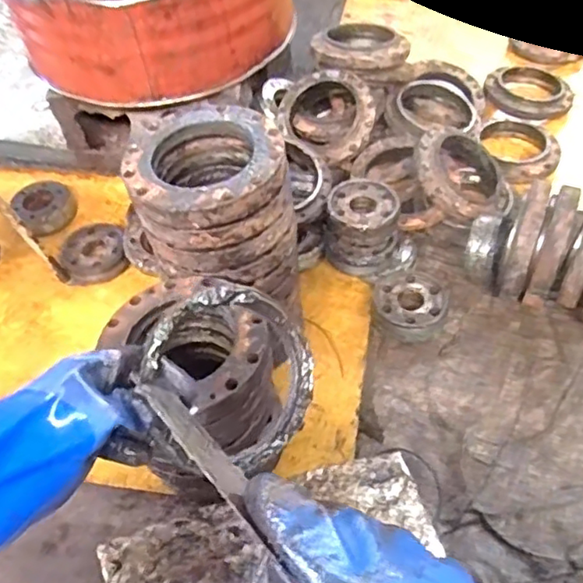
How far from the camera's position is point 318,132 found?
3.844ft

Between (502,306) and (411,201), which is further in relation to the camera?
(411,201)

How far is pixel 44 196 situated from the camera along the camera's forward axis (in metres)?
1.215

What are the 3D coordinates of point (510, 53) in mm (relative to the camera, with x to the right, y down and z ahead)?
(567, -617, 1547)

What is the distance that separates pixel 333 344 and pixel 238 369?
13.88 inches

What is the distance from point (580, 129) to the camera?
133.2cm

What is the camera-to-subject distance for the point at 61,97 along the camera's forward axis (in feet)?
3.777

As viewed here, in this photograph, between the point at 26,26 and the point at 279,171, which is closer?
the point at 279,171

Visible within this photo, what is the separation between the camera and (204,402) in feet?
2.090

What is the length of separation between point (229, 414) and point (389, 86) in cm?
82.0

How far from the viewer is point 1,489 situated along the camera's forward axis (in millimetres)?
351

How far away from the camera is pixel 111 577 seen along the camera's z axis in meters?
0.752

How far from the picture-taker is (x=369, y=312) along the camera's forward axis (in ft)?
3.329

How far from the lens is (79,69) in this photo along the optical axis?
42.13 inches

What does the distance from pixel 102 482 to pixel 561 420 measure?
678mm

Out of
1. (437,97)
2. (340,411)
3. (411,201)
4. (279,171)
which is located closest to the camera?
(279,171)

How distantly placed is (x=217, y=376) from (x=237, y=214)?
0.614 ft

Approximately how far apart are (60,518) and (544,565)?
0.647 meters

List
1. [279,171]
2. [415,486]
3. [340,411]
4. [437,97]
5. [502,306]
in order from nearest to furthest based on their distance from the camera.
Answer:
[279,171], [415,486], [340,411], [502,306], [437,97]

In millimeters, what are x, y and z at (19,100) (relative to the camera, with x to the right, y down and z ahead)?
(-669, -468, 1464)

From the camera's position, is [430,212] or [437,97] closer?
[430,212]

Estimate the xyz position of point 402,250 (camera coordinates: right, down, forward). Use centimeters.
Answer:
(19.5, -7.2, 104.9)

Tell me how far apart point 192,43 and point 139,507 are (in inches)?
29.48
